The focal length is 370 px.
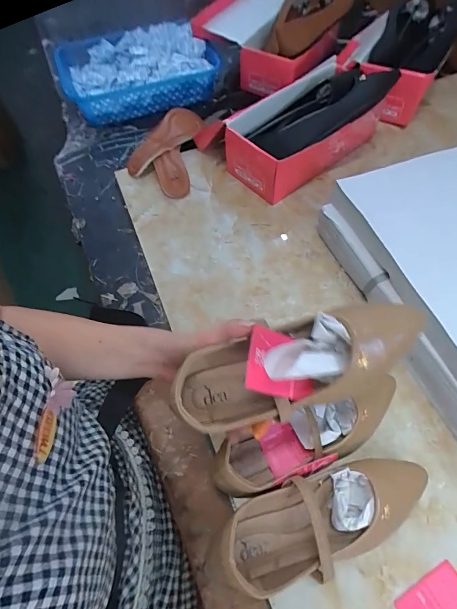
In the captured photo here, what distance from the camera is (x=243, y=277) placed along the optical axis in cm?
57.9

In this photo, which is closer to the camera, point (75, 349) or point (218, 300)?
point (75, 349)

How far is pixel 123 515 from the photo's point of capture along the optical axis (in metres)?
0.412

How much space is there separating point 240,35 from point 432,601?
1257 mm

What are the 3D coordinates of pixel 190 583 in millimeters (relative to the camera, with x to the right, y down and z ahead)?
(-45, 334, 447)

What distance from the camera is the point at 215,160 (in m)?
0.694

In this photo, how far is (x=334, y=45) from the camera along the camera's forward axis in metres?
0.840

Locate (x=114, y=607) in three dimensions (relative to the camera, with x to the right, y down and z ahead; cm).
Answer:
(-11.3, 29.8, 36.8)

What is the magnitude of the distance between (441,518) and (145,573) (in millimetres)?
323

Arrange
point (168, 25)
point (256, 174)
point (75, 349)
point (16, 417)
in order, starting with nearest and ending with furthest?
point (16, 417)
point (75, 349)
point (256, 174)
point (168, 25)

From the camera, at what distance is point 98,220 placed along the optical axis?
653 millimetres

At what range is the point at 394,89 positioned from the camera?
2.185 ft

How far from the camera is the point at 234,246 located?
601 millimetres

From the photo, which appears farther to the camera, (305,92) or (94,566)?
(305,92)

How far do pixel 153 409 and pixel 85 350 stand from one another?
13.6 centimetres

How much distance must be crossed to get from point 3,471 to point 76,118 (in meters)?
0.808

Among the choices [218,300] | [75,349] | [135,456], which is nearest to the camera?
[75,349]

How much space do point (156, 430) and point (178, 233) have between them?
31.1cm

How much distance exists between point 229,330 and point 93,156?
0.585m

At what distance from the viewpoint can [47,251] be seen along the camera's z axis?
58.03 inches

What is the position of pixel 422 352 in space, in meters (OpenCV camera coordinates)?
(0.239, 0.059, 0.461)

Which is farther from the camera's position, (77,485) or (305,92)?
(305,92)

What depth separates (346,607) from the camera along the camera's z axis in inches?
14.61
